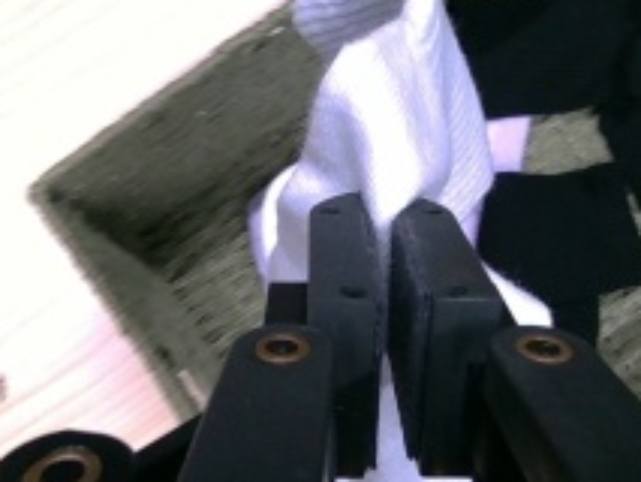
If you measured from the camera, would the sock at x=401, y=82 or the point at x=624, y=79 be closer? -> That's the sock at x=401, y=82.
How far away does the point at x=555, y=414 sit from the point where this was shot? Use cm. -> Approximately 6.5 centimeters.
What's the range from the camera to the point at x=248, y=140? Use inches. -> Approximately 13.9 inches.
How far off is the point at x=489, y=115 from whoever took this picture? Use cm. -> The point at x=489, y=115 sits about 36.3 centimeters away.
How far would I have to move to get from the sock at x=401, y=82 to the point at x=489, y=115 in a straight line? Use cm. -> The distance is about 25.9 centimeters.
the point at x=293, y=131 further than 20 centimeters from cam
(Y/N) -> Y.
